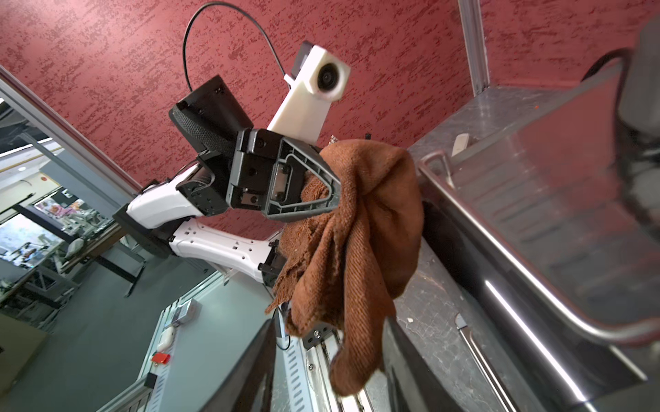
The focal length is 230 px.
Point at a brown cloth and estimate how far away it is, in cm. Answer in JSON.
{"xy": [351, 249], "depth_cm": 12.3}
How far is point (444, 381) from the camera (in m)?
0.31
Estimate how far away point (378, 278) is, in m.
0.12
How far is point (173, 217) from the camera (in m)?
0.35
